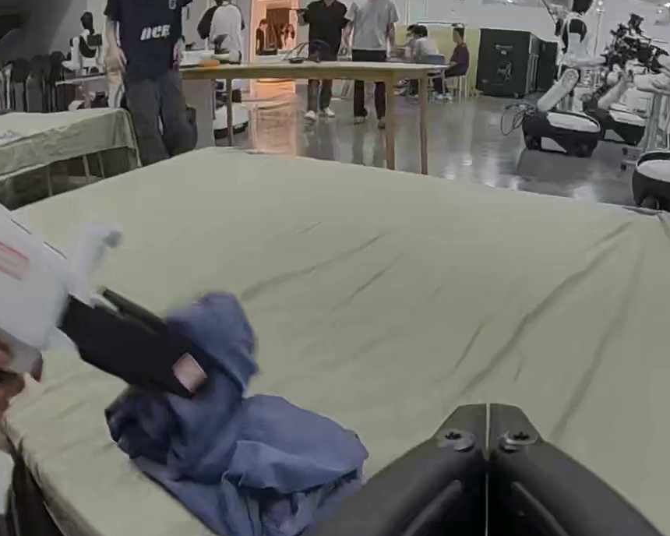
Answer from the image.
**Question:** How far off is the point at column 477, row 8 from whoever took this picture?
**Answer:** Approx. 662.0cm

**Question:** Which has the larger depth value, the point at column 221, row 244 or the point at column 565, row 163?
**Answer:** The point at column 565, row 163

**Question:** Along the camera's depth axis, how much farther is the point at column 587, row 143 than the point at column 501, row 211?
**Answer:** Approx. 229.2cm

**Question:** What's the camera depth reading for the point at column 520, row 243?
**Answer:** Approx. 79.8cm

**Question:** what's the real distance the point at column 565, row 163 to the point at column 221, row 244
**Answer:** Approx. 319.9cm

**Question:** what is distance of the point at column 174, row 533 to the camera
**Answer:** Approx. 33.2cm

